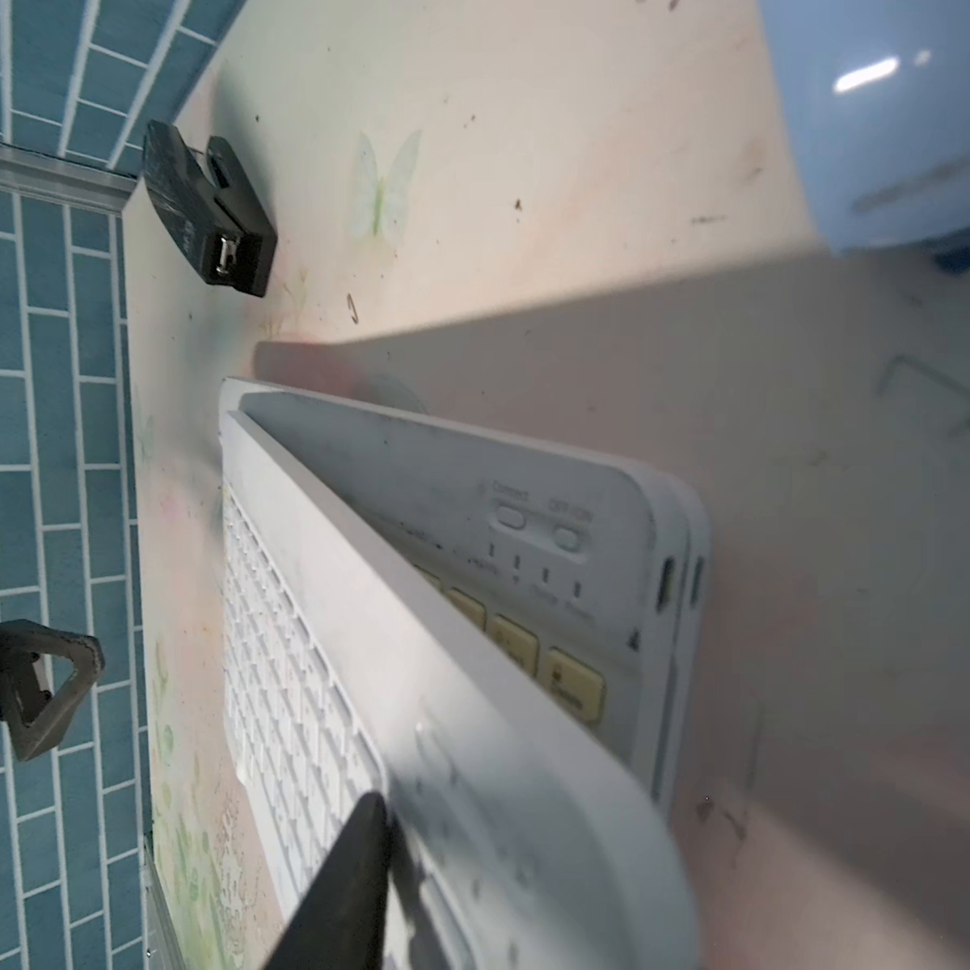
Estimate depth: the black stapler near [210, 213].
244 millimeters
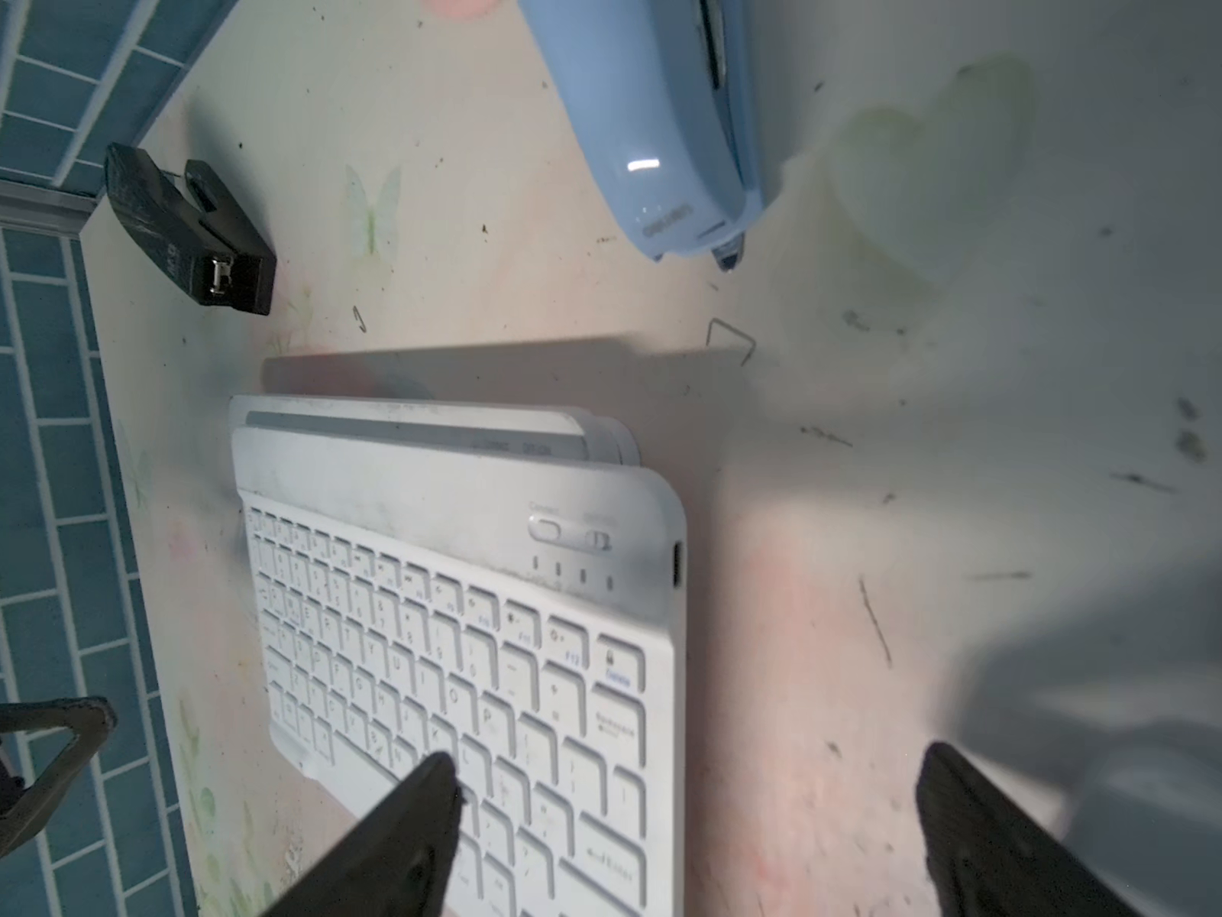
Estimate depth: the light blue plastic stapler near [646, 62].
86 millimeters
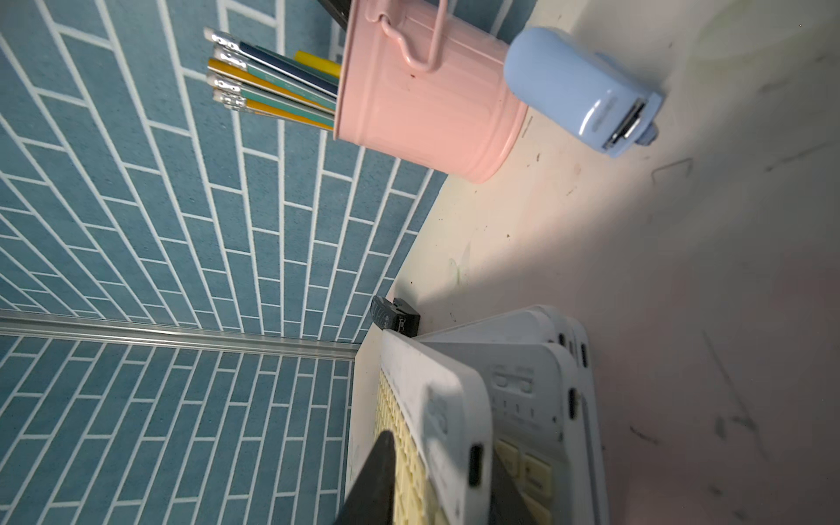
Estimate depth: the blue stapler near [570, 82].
109 millimeters
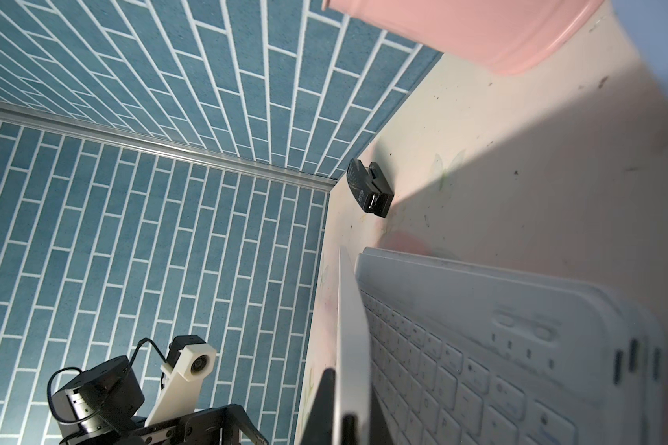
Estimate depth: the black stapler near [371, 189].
302 millimeters
